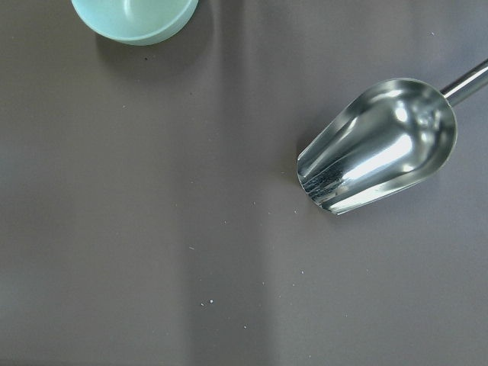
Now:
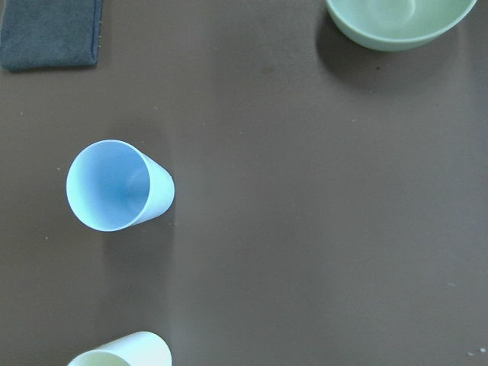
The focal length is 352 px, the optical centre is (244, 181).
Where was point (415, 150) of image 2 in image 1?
[172, 134]
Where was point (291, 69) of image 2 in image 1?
[75, 59]
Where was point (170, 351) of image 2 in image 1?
out of view
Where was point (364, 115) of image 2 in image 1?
[132, 102]
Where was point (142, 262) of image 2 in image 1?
out of view
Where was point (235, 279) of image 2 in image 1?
[28, 245]
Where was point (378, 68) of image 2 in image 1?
[146, 59]
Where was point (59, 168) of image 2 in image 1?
out of view
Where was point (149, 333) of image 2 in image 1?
out of view
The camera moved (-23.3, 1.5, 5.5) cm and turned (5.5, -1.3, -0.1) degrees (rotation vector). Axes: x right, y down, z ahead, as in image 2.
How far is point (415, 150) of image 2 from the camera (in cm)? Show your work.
Same point in image 1: (172, 134)
Lens distortion: small
With the camera's turn undone = (172, 134) rotated by (-5.5, 1.3, 0.1) degrees = (181, 168)
Parallax in x = 181 - 415 = -234 px
Pixels from centre = 181 - 244 = -63 px
Depth = (focal length × move right - pixels from centre × move ahead) / parallax = (352 × (-23.3) - (-63) × 5.5) / (-234) = (-8201.6 - (-346.5)) / (-234) = -7855.1 / (-234) = 33.6 cm
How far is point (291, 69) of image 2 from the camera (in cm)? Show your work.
Same point in image 1: (75, 59)
Lens distortion: small
With the camera's turn undone = (75, 59) rotated by (-5.5, 1.3, 0.1) degrees = (89, 97)
Parallax in x = 89 - 291 = -202 px
Pixels from centre = 89 - 244 = -155 px
Depth = (focal length × move right - pixels from centre × move ahead) / parallax = (352 × (-23.3) - (-155) × 5.5) / (-202) = (-8201.6 - (-852.5)) / (-202) = -7349.1 / (-202) = 36.4 cm
